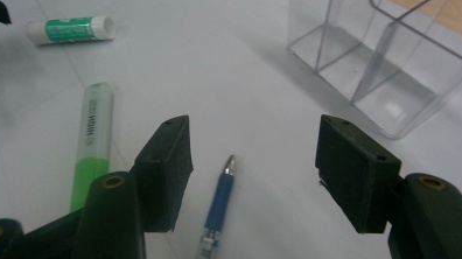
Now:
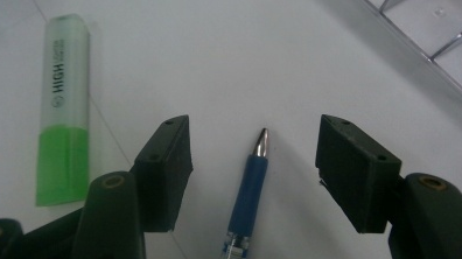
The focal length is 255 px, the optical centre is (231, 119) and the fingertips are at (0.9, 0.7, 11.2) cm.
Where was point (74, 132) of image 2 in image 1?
[99, 162]
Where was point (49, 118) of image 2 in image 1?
[83, 153]
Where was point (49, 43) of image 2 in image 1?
[86, 102]
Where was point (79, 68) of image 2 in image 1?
[105, 118]
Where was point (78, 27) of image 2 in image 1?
[106, 90]
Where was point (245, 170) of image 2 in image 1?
[218, 184]
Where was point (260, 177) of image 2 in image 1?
[228, 189]
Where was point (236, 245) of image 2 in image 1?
[209, 237]
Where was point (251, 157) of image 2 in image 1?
[222, 175]
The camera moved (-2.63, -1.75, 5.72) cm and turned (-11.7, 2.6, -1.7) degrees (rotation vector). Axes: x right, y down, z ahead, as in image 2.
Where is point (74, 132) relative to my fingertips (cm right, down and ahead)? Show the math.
Same point in image 1: (99, 162)
Lens distortion: small
With the camera's turn undone = (99, 162) rotated by (11.7, -2.6, 1.7) degrees = (85, 106)
Shift in y = 106 − 132 = -26 px
Pixels from centre = 106 − 119 = -13 px
Depth = (focal length × move down − pixels from centre × move ahead) ÷ shift = (255 × (-1.75) − (-13) × 5.72) ÷ (-26) = (-446.25 − (-74.36)) ÷ (-26) = -371.89 ÷ (-26) = 14.3 cm
Right of the camera = (x − centre x) × depth ÷ focal length = (74 − 231) × 14.3 ÷ 255 = -8.8 cm
Down from the camera = (y − centre y) × depth ÷ focal length = (132 − 119) × 14.3 ÷ 255 = 0.7 cm
From the fingertips = (right, down, depth) − fingertips = (-8.8, 0.7, 14.3) − (0.9, 0.7, 11.2) = (-9.7, 0.0, 3.1) cm
Between the fingers? no
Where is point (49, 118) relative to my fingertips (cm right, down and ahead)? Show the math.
Same point in image 1: (83, 153)
Lens distortion: small
With the camera's turn undone = (83, 153) rotated by (11.7, -2.6, 1.7) degrees = (68, 96)
Shift in y = 96 − 118 = -22 px
Pixels from centre = 96 − 119 = -23 px
Depth = (focal length × move down − pixels from centre × move ahead) ÷ shift = (255 × (-1.75) − (-23) × 5.72) ÷ (-22) = (-446.25 − (-131.56)) ÷ (-22) = -314.69 ÷ (-22) = 14.3 cm
Right of the camera = (x − centre x) × depth ÷ focal length = (49 − 231) × 14.3 ÷ 255 = -10.2 cm
Down from the camera = (y − centre y) × depth ÷ focal length = (118 − 119) × 14.3 ÷ 255 = -0.1 cm
From the fingertips = (right, down, depth) − fingertips = (-10.2, -0.1, 14.3) − (0.9, 0.7, 11.2) = (-11.1, -0.8, 3.1) cm
Between the fingers? no
